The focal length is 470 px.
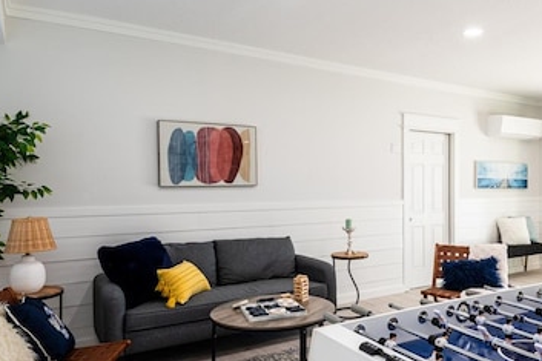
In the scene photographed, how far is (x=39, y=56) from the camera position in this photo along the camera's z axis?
392cm

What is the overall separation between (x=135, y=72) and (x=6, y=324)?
90.3 inches

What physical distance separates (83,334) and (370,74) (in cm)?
369

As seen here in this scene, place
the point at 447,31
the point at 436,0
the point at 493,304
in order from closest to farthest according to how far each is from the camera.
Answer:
the point at 493,304 → the point at 436,0 → the point at 447,31

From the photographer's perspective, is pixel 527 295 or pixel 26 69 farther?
pixel 26 69

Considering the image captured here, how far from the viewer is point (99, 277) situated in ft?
12.2

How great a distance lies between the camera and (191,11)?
3.71m

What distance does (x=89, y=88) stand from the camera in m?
4.04

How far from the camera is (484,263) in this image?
3.76 metres

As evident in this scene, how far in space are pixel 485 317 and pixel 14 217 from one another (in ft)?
10.9

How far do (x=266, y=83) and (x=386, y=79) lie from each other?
1.48m

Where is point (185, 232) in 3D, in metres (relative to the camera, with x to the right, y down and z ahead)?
(-0.71, 0.46, 4.28)

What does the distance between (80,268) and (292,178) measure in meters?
1.98

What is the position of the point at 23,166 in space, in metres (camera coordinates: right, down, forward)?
(-1.75, -0.09, 3.83)

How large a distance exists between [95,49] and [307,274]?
249 centimetres

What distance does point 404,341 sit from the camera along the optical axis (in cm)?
177

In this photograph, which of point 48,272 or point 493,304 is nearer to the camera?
point 493,304

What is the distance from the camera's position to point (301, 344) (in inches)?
112

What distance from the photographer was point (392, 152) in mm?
5306

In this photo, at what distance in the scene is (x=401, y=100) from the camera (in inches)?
212

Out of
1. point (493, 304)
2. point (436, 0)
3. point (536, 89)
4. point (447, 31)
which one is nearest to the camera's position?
point (493, 304)

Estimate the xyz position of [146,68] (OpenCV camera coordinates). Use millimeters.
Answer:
(-989, -923, 4213)
